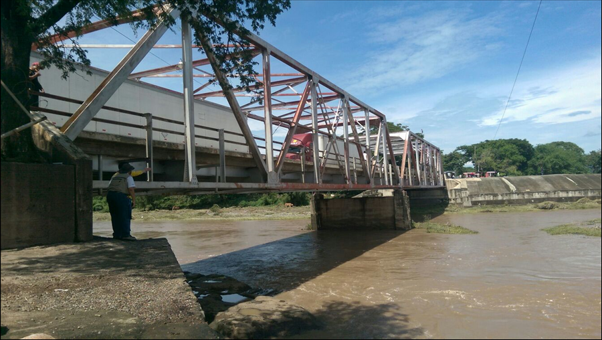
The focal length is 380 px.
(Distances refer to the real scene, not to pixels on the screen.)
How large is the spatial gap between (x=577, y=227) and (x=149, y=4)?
1267 centimetres

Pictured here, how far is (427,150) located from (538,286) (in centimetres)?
3323

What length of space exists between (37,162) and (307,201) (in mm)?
41909

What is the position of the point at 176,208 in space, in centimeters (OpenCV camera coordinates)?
(-1650, 509, 5084)

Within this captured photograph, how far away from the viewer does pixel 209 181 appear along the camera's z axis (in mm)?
12336

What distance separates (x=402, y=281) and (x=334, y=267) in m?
3.20

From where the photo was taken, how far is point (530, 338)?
340 cm

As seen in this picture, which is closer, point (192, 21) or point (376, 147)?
point (192, 21)

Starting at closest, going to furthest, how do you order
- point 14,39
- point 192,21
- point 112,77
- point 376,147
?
point 14,39, point 112,77, point 192,21, point 376,147

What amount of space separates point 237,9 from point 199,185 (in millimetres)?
3982

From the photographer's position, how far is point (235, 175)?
11805 millimetres

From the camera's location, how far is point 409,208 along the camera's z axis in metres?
25.2

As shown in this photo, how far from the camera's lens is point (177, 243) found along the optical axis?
22094mm

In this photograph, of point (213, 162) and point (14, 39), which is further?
point (213, 162)

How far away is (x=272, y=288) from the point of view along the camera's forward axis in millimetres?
10430

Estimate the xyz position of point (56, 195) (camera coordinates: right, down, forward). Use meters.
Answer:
(-3.37, 0.35, 5.29)

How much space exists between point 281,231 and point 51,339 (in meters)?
23.7

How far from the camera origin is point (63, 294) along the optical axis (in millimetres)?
4973

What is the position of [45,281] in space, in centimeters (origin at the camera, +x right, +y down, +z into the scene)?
(-339, 147, 509)

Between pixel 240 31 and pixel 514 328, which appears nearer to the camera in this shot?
pixel 514 328

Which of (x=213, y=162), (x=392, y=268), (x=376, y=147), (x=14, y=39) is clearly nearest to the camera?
(x=14, y=39)

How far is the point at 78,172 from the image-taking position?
559 cm

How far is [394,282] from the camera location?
10.7 meters
